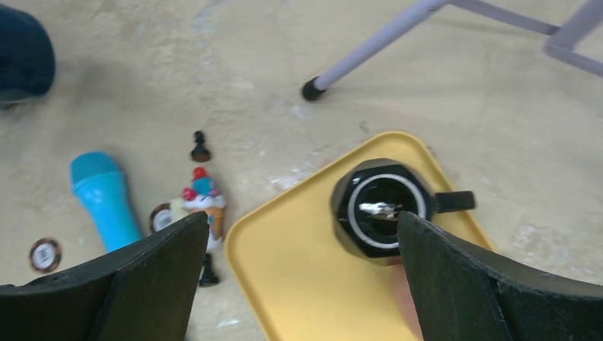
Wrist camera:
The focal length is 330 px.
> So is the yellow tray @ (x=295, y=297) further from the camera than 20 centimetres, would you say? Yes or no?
yes
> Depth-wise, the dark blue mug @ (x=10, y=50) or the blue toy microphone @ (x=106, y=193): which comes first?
the dark blue mug
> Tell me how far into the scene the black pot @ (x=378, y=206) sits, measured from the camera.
20.8 centimetres
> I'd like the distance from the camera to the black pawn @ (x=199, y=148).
34.4 centimetres
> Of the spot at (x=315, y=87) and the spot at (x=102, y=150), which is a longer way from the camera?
the spot at (x=102, y=150)
